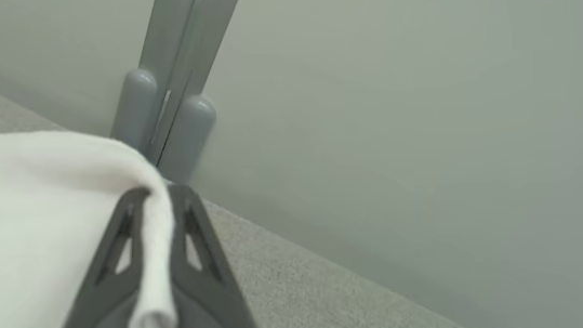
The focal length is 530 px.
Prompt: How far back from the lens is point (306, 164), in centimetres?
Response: Around 58.1cm.

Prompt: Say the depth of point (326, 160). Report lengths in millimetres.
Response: Around 575mm.

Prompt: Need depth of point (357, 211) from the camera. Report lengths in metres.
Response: Around 0.608m.

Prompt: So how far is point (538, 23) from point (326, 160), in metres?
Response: Around 0.212m.

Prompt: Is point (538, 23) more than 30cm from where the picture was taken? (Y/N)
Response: Y.

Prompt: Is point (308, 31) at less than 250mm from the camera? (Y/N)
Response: N.

